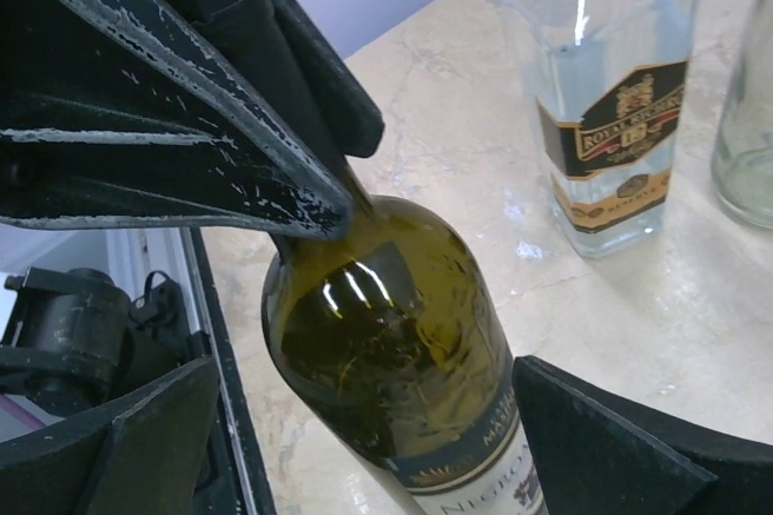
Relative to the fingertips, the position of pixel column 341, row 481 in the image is lower.
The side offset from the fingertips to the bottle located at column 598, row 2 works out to 9.2 cm to the right.
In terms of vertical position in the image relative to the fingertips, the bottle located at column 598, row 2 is further up.
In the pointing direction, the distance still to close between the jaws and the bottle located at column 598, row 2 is 12.3 cm.
